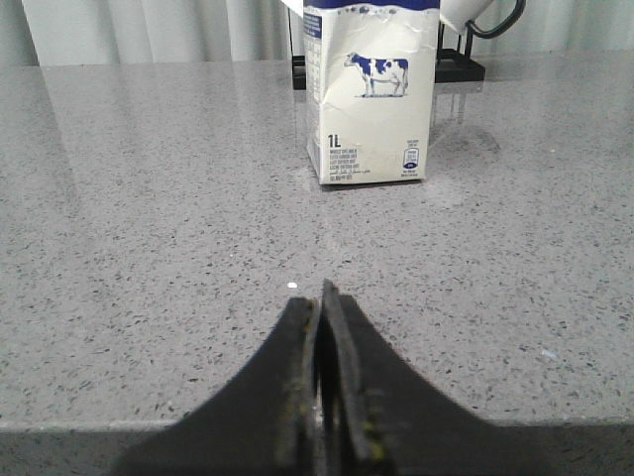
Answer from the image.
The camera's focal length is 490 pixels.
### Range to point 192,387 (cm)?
roughly 18.2cm

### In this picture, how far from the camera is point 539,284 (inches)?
roughly 9.1in

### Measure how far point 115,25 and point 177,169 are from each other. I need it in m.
roughly 0.453m

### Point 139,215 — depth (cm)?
roughly 30.4cm

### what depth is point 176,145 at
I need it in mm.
roughly 413mm

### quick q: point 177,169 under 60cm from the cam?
yes

